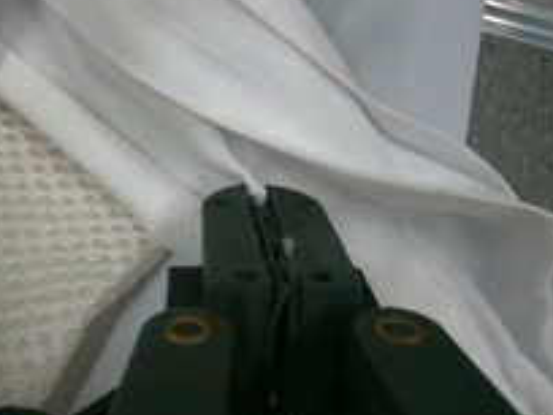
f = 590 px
Measured from the camera, the spot at x=470, y=297 is 12 cm away.
Measured from the camera, the spot at x=96, y=221 is 12 cm away.
From the spot at x=424, y=82 to the spot at x=315, y=120 it is 7 cm.
